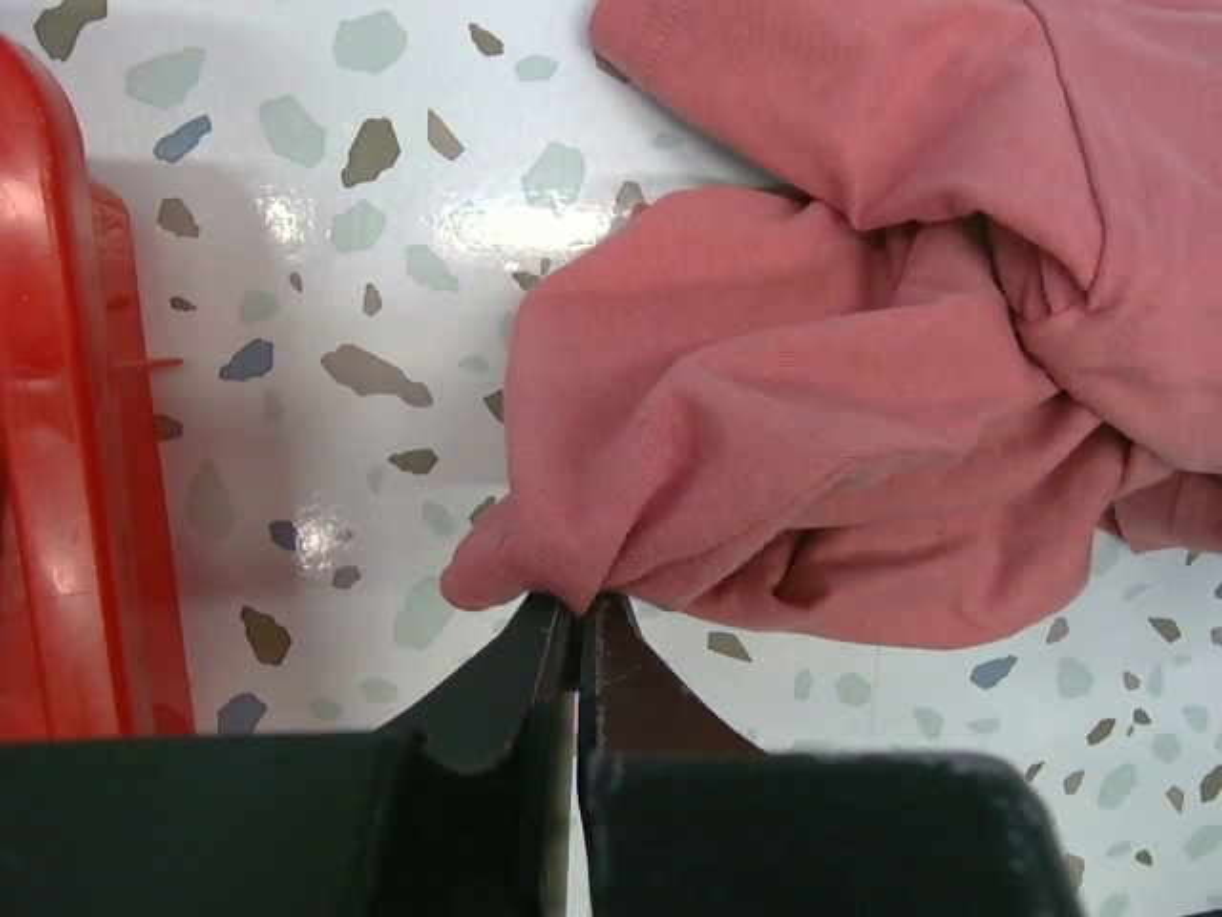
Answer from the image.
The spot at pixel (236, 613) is 0.000 m above the tabletop.
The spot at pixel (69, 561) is 0.078 m above the tabletop.
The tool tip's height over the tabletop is 0.079 m.
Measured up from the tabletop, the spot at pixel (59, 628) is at 0.078 m.
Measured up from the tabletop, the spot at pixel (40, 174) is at 0.078 m.
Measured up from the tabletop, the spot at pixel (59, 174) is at 0.076 m.
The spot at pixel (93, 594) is 0.078 m above the tabletop.
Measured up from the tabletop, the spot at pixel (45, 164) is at 0.078 m.
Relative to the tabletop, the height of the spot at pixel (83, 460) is 0.077 m.
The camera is 0.220 m above the tabletop.
